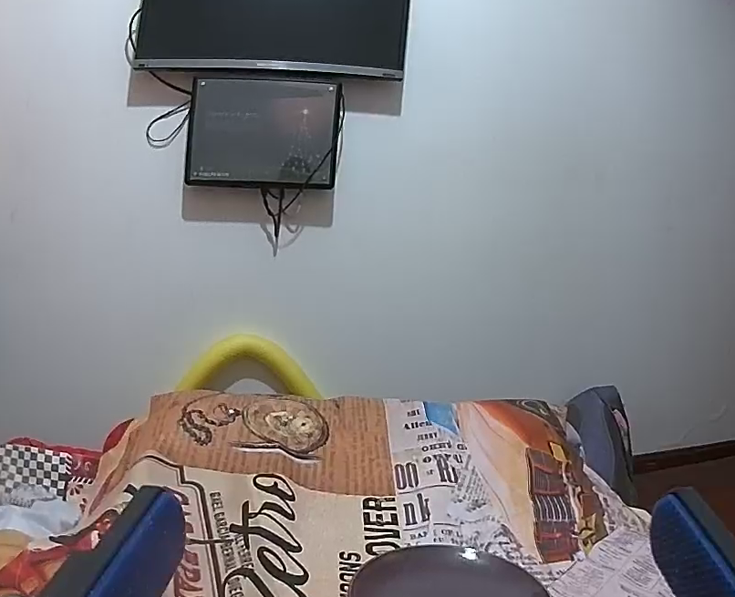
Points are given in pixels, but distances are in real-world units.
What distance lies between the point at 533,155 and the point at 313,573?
55.64 inches

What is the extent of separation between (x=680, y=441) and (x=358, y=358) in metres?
1.35

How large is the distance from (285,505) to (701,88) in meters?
1.95

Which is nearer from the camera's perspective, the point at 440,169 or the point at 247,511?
the point at 247,511

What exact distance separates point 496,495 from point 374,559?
0.21m

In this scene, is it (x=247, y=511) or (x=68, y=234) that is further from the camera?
(x=68, y=234)

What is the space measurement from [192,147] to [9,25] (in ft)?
2.46

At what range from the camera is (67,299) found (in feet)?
4.68

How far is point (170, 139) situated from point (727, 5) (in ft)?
6.70

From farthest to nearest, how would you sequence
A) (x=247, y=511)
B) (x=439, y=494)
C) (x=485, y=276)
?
(x=485, y=276) → (x=439, y=494) → (x=247, y=511)

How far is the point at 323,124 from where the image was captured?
1.41 metres

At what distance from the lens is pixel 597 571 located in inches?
20.27

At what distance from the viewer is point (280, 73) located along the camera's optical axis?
1.39 metres

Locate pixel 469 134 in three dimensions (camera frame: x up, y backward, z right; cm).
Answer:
(47.8, -155.7, 28.7)

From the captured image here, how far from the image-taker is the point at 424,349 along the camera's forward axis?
5.399 feet

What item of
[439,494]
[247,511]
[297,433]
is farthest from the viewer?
[297,433]

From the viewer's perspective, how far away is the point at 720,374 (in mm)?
1902

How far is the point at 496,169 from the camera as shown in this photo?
5.216 feet

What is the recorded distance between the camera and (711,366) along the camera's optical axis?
188.4 cm

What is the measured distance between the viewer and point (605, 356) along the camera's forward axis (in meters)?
1.77

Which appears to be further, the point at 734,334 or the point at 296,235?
the point at 734,334

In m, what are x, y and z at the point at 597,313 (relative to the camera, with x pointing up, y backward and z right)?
(-0.042, -1.737, 0.755)

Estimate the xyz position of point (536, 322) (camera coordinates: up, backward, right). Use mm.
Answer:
(-71, -1698, 528)
